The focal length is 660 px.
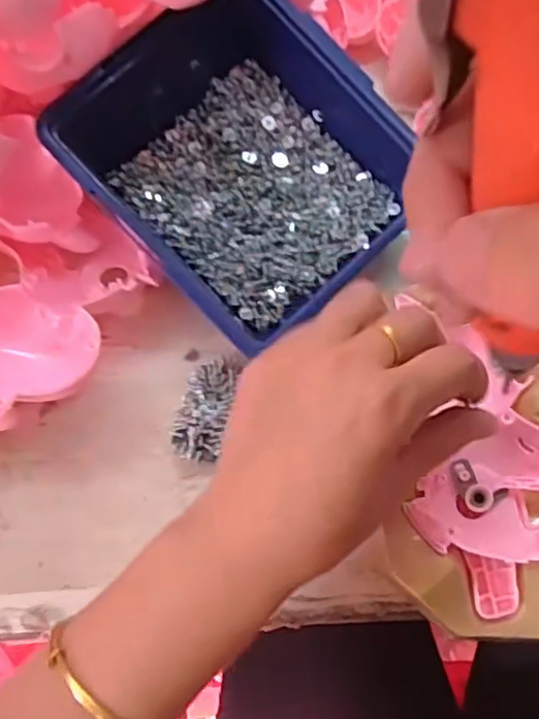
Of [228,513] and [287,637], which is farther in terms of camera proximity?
[287,637]

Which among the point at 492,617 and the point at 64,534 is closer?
the point at 492,617

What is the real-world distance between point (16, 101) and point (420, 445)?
0.932ft

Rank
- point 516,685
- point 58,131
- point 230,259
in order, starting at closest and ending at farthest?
point 58,131 < point 230,259 < point 516,685

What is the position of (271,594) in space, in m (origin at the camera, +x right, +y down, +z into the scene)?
(0.001, 0.082, 0.222)

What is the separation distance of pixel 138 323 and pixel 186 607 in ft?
0.67

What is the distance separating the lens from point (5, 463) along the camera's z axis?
1.246 feet

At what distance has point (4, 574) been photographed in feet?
1.19

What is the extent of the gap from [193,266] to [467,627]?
0.783 ft

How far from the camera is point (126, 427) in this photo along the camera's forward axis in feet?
1.25

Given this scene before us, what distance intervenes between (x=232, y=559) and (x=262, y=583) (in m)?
0.01

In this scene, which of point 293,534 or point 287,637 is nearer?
point 293,534

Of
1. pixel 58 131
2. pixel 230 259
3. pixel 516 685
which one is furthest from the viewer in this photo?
pixel 516 685

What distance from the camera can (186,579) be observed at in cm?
22.7

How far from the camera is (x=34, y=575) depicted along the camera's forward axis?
0.36 m

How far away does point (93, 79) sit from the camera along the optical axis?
1.137 feet

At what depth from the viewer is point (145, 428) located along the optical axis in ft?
1.25

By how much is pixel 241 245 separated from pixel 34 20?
0.460 ft

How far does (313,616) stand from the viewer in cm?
34.0

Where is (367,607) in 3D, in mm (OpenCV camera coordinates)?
(52, 133, 336)

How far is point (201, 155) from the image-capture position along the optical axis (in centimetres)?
38.8

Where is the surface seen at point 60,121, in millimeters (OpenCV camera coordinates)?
(-101, -115, 344)

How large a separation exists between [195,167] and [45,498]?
20.4 centimetres
